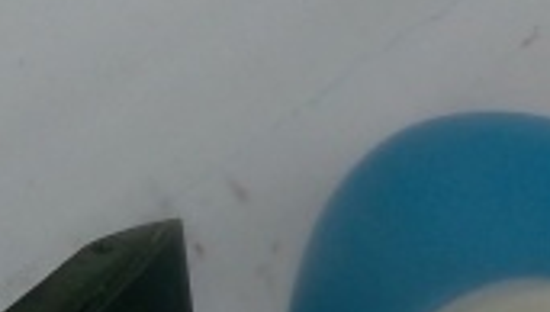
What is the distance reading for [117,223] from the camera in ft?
0.828

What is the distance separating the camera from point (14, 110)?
262 mm

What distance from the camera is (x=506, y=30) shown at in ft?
0.774

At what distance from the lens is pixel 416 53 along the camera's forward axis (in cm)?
24.0

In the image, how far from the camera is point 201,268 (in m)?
0.246

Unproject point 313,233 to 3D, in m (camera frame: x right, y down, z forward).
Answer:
(0.013, 0.025, 0.226)

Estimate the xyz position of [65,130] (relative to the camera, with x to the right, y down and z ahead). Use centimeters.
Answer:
(-6.9, -0.8, 25.8)

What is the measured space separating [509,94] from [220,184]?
0.104 metres

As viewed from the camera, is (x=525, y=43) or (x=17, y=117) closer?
(x=525, y=43)

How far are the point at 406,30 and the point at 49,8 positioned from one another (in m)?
0.122

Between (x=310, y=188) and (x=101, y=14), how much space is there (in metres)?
0.093

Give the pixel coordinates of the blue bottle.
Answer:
(493, 287)

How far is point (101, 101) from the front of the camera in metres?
0.257

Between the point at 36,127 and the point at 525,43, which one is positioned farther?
the point at 36,127

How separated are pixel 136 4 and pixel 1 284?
10.6 cm

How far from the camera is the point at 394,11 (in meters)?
0.243

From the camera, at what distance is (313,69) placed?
246mm
